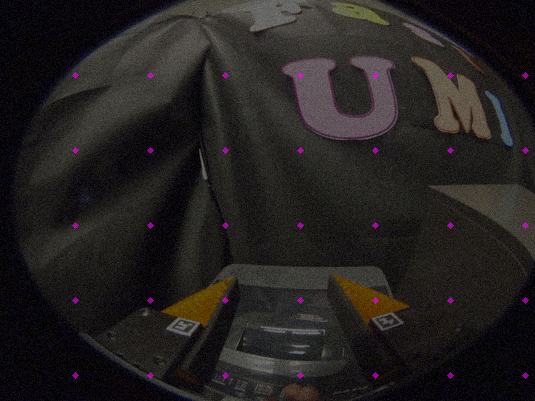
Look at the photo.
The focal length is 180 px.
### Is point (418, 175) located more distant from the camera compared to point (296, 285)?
yes

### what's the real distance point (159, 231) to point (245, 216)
9.1 in

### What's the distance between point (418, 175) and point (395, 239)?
9.1 in

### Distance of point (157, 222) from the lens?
14.1 in

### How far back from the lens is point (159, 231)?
14.1 in

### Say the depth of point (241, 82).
16.3 in

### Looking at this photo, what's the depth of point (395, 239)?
17.4 in

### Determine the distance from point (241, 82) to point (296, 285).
23.6 in

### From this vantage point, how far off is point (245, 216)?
19.4 in

